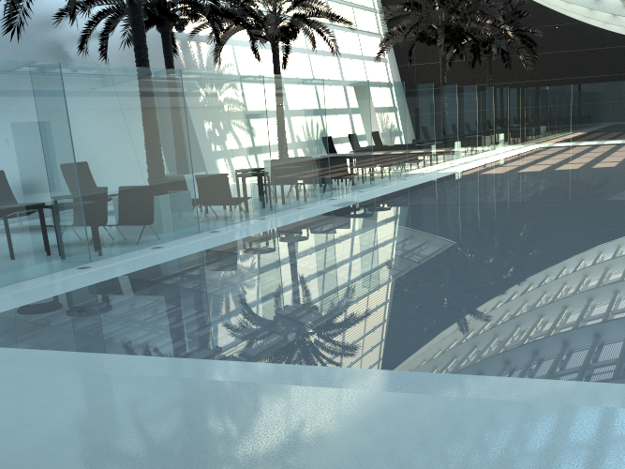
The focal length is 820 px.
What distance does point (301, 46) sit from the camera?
3422cm

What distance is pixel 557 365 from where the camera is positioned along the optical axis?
5624mm

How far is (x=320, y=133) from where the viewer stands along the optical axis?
746 inches

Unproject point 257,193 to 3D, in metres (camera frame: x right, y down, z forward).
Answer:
(-1.06, -0.75, 16.21)

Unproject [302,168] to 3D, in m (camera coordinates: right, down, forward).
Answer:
(-0.21, -1.38, 18.04)

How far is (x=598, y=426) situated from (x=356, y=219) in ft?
36.2

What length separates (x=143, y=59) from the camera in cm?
1493

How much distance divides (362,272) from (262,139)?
7.21 m

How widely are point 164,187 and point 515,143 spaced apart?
92.1 ft

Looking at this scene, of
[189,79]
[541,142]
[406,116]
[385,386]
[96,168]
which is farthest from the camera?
[541,142]

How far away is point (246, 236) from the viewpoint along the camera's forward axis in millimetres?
13810

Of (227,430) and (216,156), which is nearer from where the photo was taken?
(227,430)

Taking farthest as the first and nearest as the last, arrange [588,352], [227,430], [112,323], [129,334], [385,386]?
[112,323], [129,334], [588,352], [385,386], [227,430]

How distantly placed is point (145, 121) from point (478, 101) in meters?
21.2

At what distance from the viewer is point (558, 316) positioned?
7000 mm

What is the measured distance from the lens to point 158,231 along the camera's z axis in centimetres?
1328

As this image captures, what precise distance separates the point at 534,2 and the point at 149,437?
4014cm

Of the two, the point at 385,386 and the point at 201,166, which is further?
the point at 201,166

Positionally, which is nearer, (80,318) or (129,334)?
(129,334)

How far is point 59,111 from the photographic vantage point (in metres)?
11.4

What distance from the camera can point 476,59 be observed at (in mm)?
41346

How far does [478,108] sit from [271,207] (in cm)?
1748

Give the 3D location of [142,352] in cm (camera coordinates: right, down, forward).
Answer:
(-142, 98, 684)
